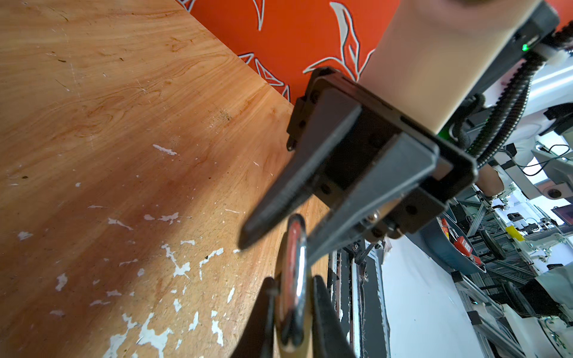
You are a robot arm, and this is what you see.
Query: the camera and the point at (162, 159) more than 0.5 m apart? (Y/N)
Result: N
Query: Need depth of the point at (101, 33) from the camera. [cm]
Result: roughly 30.4 cm
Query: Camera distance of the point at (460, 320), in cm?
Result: roughly 51.0 cm
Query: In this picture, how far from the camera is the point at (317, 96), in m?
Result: roughly 0.116 m
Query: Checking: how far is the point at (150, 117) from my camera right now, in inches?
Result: roughly 11.0 in
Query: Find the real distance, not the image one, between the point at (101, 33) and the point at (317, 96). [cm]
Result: roughly 39.0 cm
